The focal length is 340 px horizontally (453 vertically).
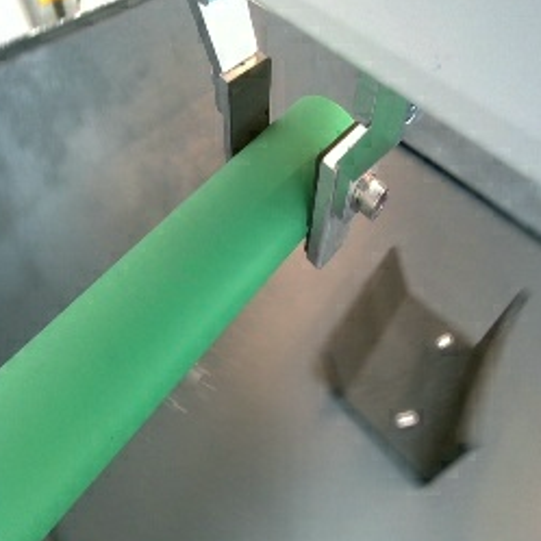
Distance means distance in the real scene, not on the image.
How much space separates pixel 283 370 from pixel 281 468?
0.208 feet

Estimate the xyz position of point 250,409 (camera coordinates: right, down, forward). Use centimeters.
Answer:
(-1.7, 8.8, 28.6)

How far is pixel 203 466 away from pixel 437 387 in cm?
20.5

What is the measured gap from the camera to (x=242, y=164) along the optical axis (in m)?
0.14

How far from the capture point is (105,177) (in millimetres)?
284

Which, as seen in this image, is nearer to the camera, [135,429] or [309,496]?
[135,429]

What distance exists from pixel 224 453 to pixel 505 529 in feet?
0.70

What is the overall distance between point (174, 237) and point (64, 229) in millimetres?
199

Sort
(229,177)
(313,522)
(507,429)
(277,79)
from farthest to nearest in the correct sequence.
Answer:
(277,79) → (507,429) → (313,522) → (229,177)

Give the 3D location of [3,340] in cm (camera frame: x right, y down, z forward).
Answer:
(-19.4, 3.8, 23.9)

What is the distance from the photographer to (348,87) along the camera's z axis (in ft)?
1.55

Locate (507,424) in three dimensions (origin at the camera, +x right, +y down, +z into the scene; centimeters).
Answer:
(20.3, 10.0, 29.5)

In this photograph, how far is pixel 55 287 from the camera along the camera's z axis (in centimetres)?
25.9

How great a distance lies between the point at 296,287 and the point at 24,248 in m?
0.24

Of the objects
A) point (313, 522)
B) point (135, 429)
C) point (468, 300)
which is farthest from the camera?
point (468, 300)

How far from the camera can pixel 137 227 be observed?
11.70 inches

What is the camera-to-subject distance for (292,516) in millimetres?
250

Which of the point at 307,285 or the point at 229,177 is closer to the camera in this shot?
the point at 229,177

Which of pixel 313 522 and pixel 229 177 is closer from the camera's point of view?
pixel 229 177

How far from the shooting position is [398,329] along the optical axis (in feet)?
1.07

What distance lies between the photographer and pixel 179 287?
0.11 m

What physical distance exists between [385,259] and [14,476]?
303 mm

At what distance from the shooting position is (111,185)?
0.941ft
